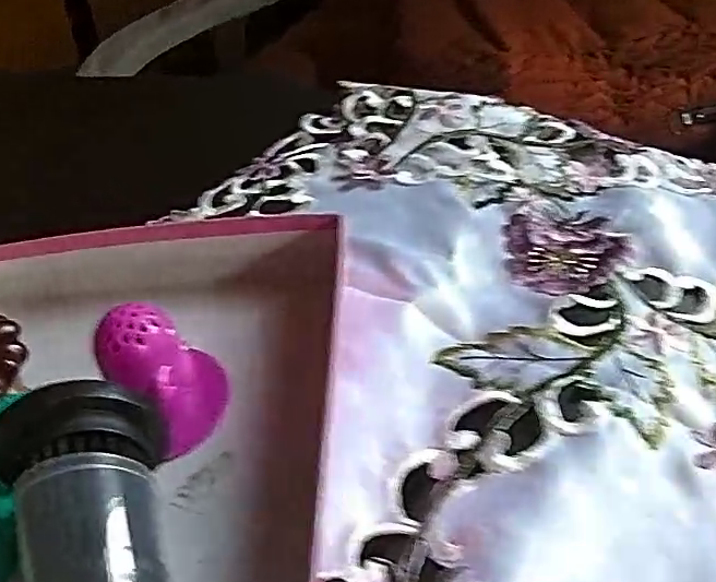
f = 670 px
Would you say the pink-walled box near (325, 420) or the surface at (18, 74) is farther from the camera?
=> The surface at (18, 74).
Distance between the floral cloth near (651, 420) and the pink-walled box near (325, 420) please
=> Around 0.119 metres.
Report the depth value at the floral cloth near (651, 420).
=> Around 0.221 metres.
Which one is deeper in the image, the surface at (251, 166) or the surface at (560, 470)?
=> The surface at (251, 166).
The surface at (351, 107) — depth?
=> Around 0.395 metres.
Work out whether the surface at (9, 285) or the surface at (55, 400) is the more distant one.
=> The surface at (9, 285).
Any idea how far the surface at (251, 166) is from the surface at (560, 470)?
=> Around 0.247 metres.
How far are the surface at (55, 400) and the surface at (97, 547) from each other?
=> Around 0.045 metres.
